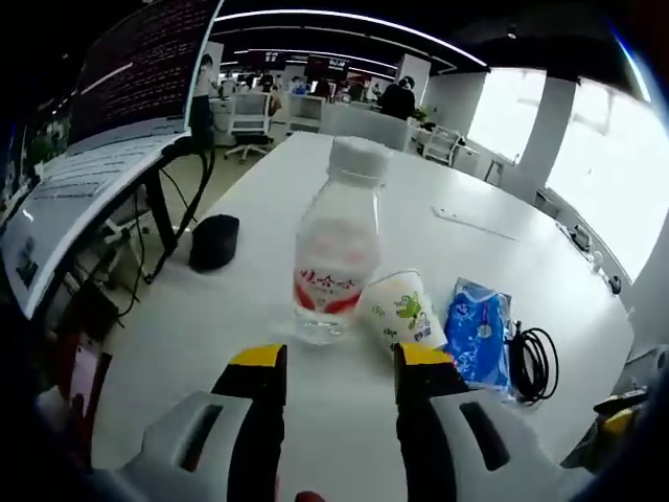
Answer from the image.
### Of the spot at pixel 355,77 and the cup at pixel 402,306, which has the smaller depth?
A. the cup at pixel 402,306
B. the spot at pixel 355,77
A.

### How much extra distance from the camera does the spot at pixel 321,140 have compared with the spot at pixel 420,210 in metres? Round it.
0.3 m

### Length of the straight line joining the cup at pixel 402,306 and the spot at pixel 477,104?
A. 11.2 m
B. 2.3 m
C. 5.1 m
C.

